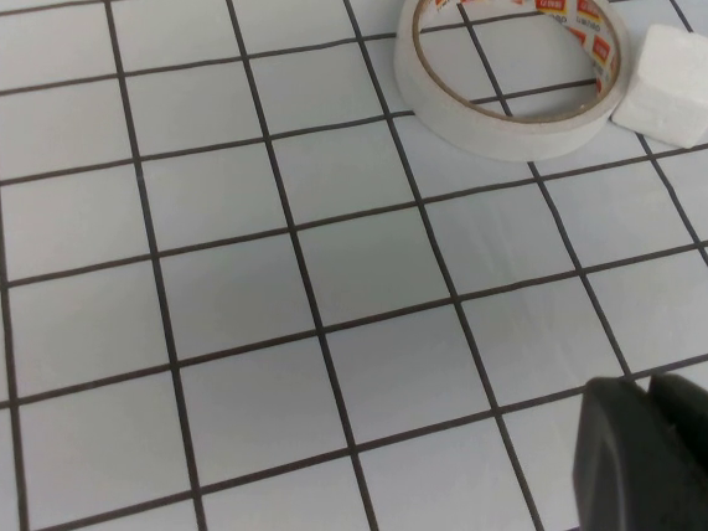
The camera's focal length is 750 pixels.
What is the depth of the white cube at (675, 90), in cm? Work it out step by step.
Physical span: about 5.0 cm
Edges: (655, 138), (698, 35)
Apparent span = sqrt((698 - 655)^2 + (138 - 35)^2) = 112 px
Depth = focal length * physical span / apparent span = 750 * 5.0 / 112 = 33.5 cm
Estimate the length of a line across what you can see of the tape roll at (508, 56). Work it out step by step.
Physical span: about 10.2 cm
Edges: (398, 29), (626, 86)
Apparent span = sqrt((626 - 398)^2 + (86 - 29)^2) = 235 px
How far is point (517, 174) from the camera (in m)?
0.32
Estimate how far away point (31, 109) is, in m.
0.31
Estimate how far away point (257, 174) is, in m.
0.31
